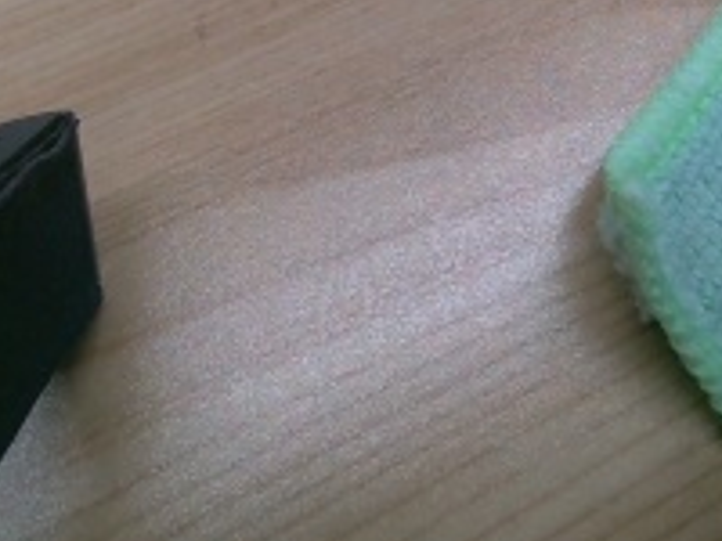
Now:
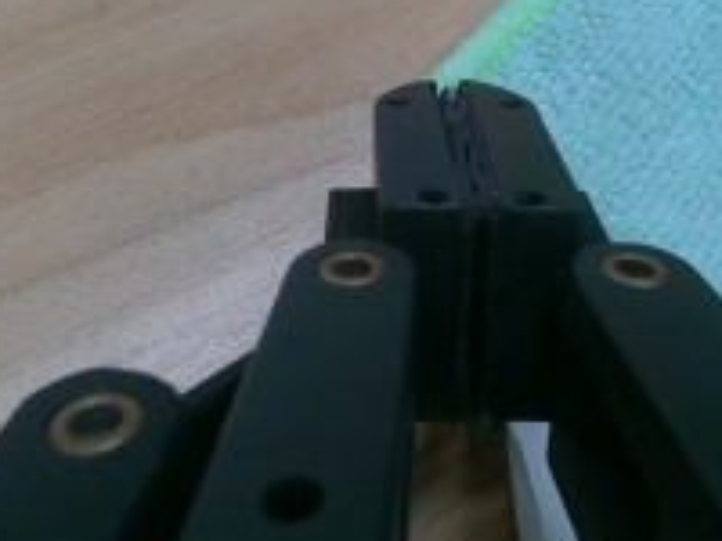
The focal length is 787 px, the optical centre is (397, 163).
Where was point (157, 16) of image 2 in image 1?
[261, 41]
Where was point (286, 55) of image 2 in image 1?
[402, 87]
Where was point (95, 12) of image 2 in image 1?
[195, 37]
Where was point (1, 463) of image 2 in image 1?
on the gripper
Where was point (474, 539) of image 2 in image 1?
out of view
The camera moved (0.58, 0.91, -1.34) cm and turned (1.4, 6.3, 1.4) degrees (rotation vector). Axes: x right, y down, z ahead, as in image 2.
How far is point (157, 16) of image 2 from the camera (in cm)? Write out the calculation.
In image 1: (261, 41)
Lens distortion: small
Without the rotation = (261, 41) rotated by (-1.4, -6.3, -1.4) degrees = (168, 62)
Disparity in y = 62 - 16 = 46 px
Pixels from centre = 62 - 163 = -101 px
Depth = (focal length * move down - pixels from centre * move ahead) / disparity = (787 * 0.91 - (-101) * (-1.34)) / 46 = (716.17 - 135.34) / 46 = 580.83 / 46 = 12.6 cm
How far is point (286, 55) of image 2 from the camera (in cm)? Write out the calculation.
In image 1: (402, 87)
Lens distortion: small
Without the rotation = (402, 87) rotated by (-1.4, -6.3, -1.4) degrees = (314, 107)
Disparity in y = 107 - 55 = 52 px
Pixels from centre = 107 - 163 = -56 px
Depth = (focal length * move down - pixels from centre * move ahead) / disparity = (787 * 0.91 - (-56) * (-1.34)) / 52 = (716.17 - 75.04) / 52 = 641.13 / 52 = 12.3 cm
